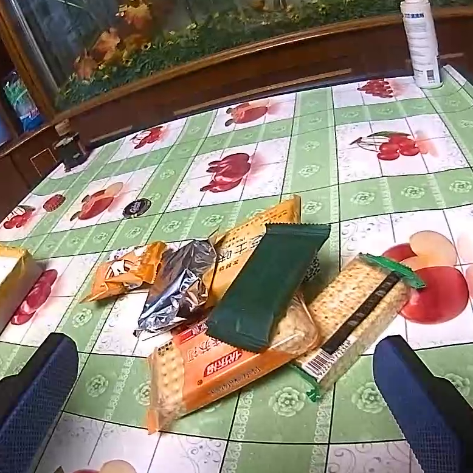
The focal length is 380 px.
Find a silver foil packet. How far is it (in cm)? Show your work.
Pixel: (177, 293)
Edge pixels: (165, 329), (197, 240)
Apparent size = √((197 - 165)² + (329 - 240)²) = 95 px
True size ≈ 7.3 cm
Distance from the camera = focal length × true size / apparent size = 380 × 7.3 / 95 = 29.2 cm
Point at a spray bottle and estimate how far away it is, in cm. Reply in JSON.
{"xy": [417, 11], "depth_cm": 40.2}
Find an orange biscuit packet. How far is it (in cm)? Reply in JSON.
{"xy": [194, 370], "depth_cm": 21.6}
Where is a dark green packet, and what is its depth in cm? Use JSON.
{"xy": [261, 290], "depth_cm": 22.4}
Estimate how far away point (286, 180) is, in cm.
40.2
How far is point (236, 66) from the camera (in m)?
1.209
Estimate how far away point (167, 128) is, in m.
0.672
